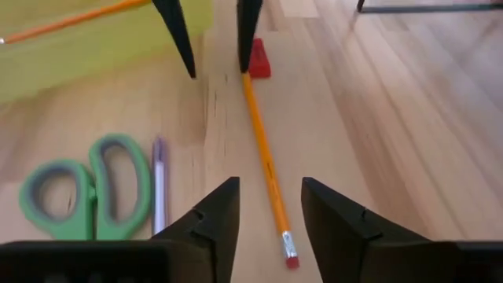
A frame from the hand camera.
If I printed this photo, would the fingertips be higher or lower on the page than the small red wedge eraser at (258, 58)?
lower
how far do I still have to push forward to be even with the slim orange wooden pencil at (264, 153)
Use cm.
7.0 cm
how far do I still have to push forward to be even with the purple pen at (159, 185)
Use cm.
4.9 cm
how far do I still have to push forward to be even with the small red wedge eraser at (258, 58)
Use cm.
15.0 cm
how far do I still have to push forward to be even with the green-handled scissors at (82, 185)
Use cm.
4.3 cm
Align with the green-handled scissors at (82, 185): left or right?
left
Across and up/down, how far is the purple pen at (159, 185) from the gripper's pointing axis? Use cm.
left 6.9 cm, then down 2.8 cm
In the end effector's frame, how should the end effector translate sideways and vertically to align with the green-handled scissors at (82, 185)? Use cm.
left 11.5 cm, then down 2.5 cm
